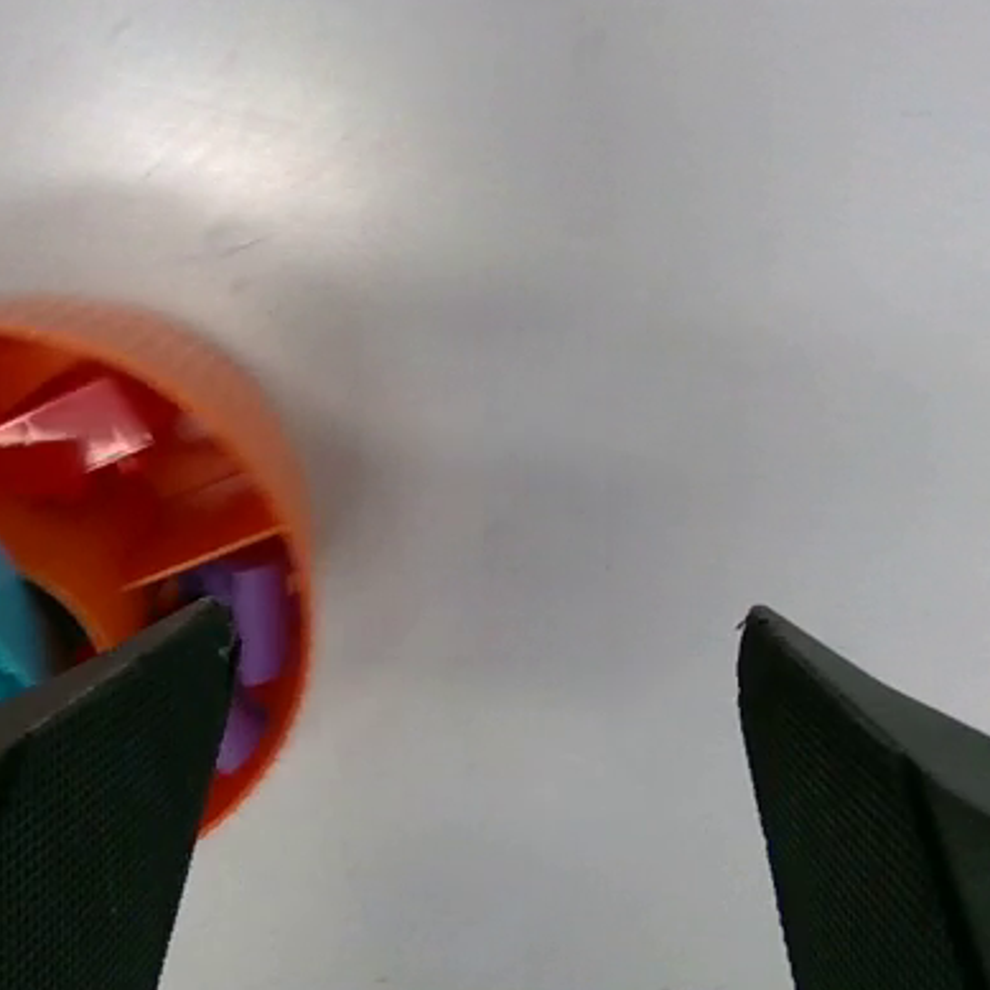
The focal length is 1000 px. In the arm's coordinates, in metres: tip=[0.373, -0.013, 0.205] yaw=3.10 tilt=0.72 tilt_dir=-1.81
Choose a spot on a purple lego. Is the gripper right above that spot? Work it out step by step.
Purple lego: pixel (250, 589)
Where the gripper would land: (411, 449)
Gap right in the image ~ -0.046 m
Gap up in the image ~ -0.026 m
Image right, in the arm's axes = (cos(yaw), sin(yaw)) = (cos(3.10), sin(3.10)) = (-0.999, 0.042)
Image up, in the arm's axes = (-sin(yaw), cos(yaw)) = (-0.042, -0.999)
Move = gap right * image right + gap up * image up = -0.046 * (-0.999, 0.042) + (-0.026) * (-0.042, -0.999) = (0.047, 0.024) m
Goal = tip + move = (0.373, -0.013) + (0.047, 0.024) = (0.420, 0.011) m
Length of the move = sqrt(0.047**2 + 0.024**2) = 0.053 m
Lined up (within 0.02 m)? 0.053 >= 0.02, so no
